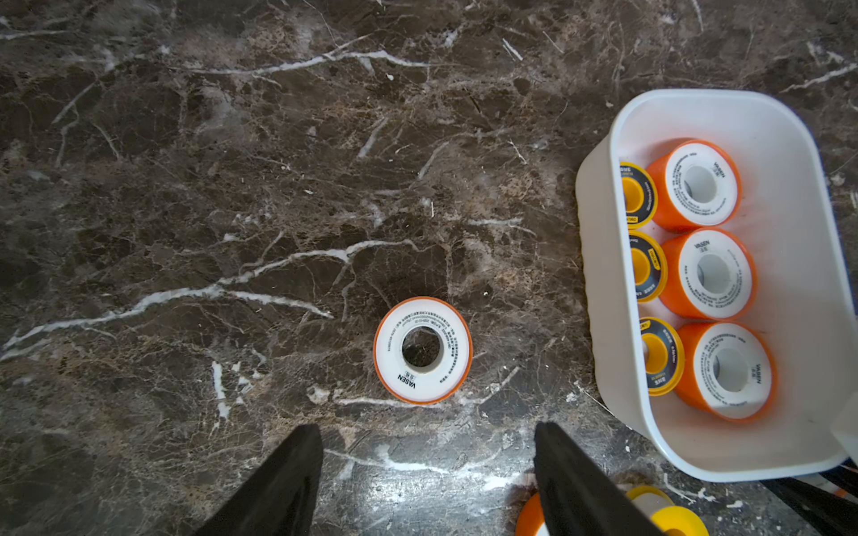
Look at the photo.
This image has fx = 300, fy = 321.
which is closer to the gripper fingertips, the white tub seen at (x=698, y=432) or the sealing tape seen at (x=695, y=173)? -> white tub
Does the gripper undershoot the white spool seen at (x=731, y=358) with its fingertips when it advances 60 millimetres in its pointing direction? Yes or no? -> yes
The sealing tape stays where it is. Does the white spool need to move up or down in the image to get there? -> up
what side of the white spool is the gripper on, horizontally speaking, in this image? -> left
